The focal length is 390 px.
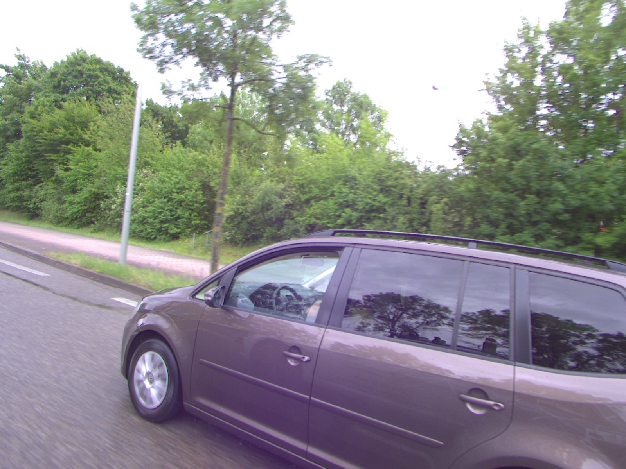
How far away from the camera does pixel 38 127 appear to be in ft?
100

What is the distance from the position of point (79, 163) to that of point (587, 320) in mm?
33280

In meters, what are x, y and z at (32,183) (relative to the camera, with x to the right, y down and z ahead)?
(-22.82, -3.95, 32.85)

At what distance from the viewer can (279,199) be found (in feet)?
58.3

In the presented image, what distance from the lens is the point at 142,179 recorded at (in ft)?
79.7

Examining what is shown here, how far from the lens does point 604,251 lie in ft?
34.5

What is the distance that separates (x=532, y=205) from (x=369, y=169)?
6.00 metres

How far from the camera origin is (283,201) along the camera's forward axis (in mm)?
17672

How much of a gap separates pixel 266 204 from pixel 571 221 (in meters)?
12.4

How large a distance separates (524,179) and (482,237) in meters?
2.01

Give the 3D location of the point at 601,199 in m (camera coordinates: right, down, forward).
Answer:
(7.48, -0.89, 9.68)

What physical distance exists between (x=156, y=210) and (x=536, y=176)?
739 inches

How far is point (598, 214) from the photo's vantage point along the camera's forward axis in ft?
33.6

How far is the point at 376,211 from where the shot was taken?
48.6 ft

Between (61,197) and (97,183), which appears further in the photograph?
(61,197)

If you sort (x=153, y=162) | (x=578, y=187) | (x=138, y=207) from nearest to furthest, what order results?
(x=578, y=187) → (x=138, y=207) → (x=153, y=162)

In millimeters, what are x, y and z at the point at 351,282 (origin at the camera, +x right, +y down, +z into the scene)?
(392, 466, 3875)

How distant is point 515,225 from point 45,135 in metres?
33.0

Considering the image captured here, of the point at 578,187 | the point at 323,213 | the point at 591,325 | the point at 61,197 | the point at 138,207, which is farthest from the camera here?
the point at 61,197

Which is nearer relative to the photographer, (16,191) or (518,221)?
(518,221)

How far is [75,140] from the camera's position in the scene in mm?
30882

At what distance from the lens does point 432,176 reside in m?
12.7

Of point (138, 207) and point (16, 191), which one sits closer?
point (138, 207)
